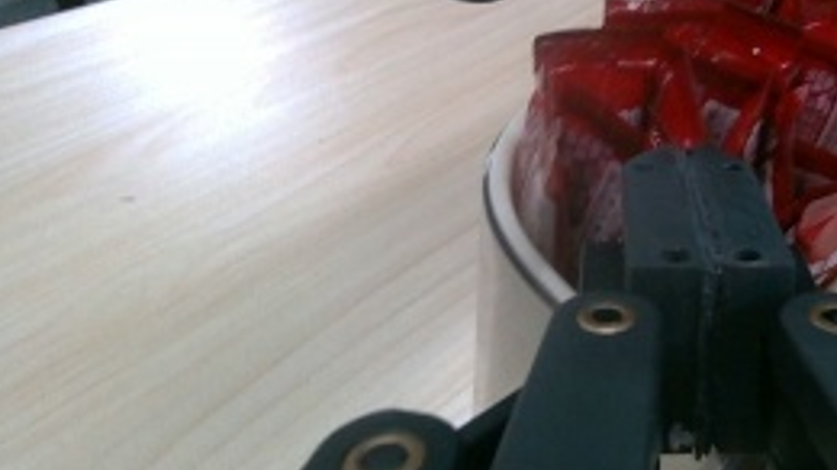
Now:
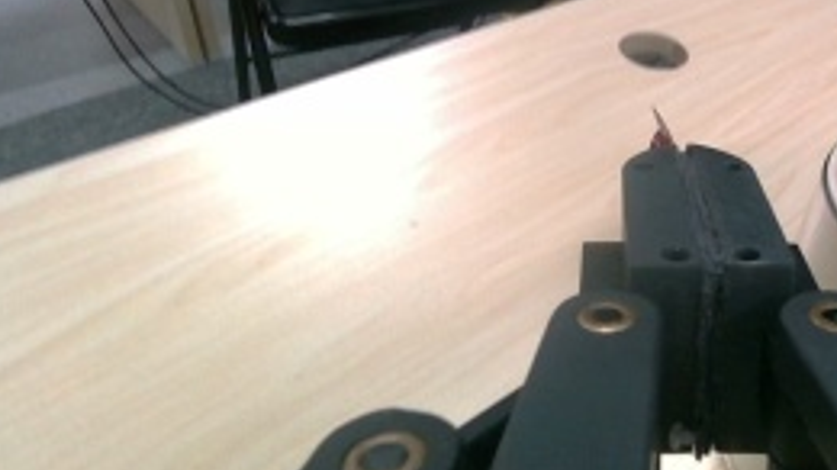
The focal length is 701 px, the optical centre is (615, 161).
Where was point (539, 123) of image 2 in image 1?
[317, 69]
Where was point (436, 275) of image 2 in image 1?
[147, 261]
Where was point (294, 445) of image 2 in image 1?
out of view
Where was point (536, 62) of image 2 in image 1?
out of view
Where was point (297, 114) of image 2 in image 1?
out of view
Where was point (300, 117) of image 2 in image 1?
out of view
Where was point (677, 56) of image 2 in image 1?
out of view
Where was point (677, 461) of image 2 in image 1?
out of view
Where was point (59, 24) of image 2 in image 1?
out of view
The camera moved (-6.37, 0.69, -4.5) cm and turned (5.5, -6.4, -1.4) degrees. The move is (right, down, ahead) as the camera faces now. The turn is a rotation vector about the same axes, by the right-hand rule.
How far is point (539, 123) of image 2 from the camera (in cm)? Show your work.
In image 1: (317, 69)
Lens distortion: small
Corrected for the turn = (317, 69) rotated by (-5.5, 6.4, 1.4) degrees = (409, 133)
Shift in x = 409 - 539 = -130 px
Pixels from centre = 409 - 615 = -206 px
Depth = (focal length · move right - pixels from centre · move ahead) / shift = (701 · (-6.37) - (-206) · (-4.5)) / (-130) = (-4465.37 - 927) / (-130) = -5392.37 / (-130) = 41.5 cm
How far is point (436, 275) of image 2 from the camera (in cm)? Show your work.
In image 1: (147, 261)
Lens distortion: small
Corrected for the turn = (147, 261) rotated by (-5.5, 6.4, 1.4) degrees = (243, 312)
Shift in x = 243 - 436 = -193 px
Pixels from centre = 243 - 615 = -372 px
Depth = (focal length · move right - pixels from centre · move ahead) / shift = (701 · (-6.37) - (-372) · (-4.5)) / (-193) = (-4465.37 - 1674) / (-193) = -6139.37 / (-193) = 31.8 cm
